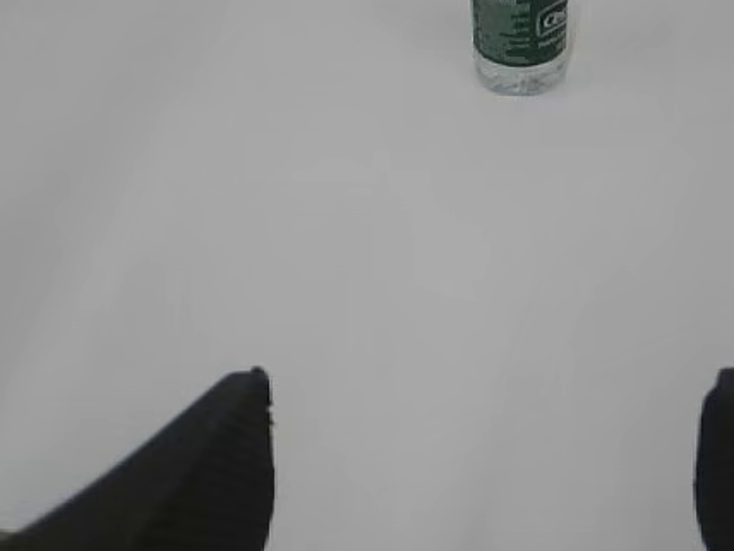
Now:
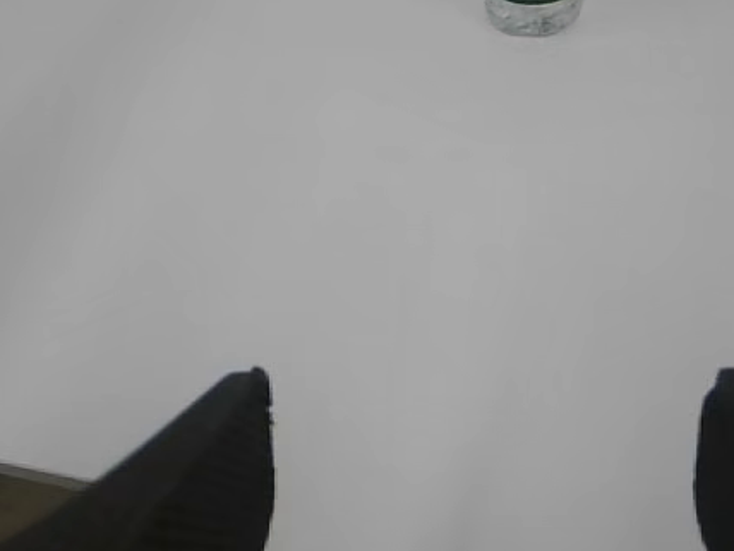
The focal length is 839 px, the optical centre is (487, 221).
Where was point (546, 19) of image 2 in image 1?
[534, 79]
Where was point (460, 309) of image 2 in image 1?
[454, 374]
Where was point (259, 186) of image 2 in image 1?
[256, 251]
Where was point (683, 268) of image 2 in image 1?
[671, 329]
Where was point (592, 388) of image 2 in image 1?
[584, 453]
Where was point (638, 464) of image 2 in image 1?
[630, 529]
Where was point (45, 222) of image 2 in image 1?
[46, 291]
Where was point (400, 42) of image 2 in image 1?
[392, 103]
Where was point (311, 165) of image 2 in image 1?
[306, 229]
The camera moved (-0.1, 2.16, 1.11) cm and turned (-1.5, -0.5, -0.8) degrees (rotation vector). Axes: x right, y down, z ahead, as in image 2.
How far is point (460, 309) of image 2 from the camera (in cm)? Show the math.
In image 1: (454, 374)
Lens distortion: small
Corrected for the turn = (454, 374) rotated by (1.5, 0.5, 0.8) degrees = (459, 351)
Shift in y = 351 − 309 = 42 px
Pixels from centre = 351 − 221 = 130 px
Depth = (focal length × move down − pixels from centre × move ahead) ÷ shift = (839 × 2.16 − 130 × 1.11) ÷ 42 = (1812.24 − 144.3) ÷ 42 = 1667.94 ÷ 42 = 39.7 cm
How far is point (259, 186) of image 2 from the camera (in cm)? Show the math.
In image 1: (256, 251)
Lens distortion: small
Corrected for the turn = (256, 251) rotated by (1.5, 0.5, 0.8) degrees = (264, 226)
Shift in y = 226 − 186 = 40 px
Pixels from centre = 226 − 221 = 5 px
Depth = (focal length × move down − pixels from centre × move ahead) ÷ shift = (839 × 2.16 − 5 × 1.11) ÷ 40 = (1812.24 − 5.55) ÷ 40 = 1806.69 ÷ 40 = 45.2 cm
